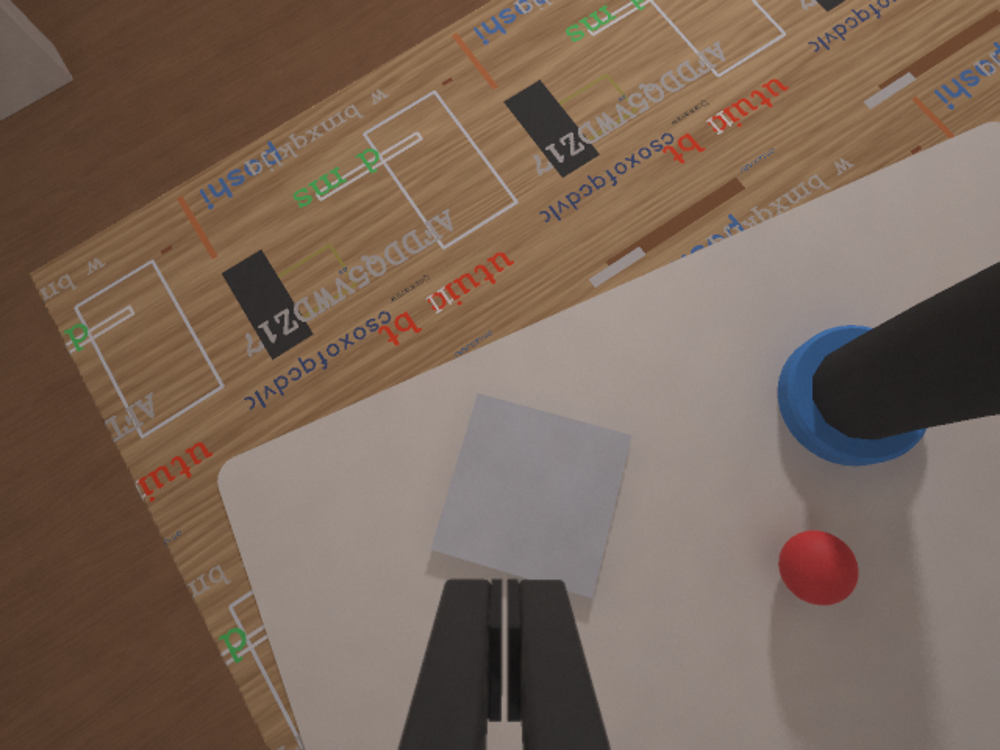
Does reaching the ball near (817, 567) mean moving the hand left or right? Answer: Hmm, right.
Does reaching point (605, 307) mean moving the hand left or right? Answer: Hmm, right.
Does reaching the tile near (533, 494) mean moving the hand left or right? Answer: Hmm, right.
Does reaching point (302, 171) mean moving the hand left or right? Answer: Hmm, left.
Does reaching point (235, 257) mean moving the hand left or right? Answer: Hmm, left.
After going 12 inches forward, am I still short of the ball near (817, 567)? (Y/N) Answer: N
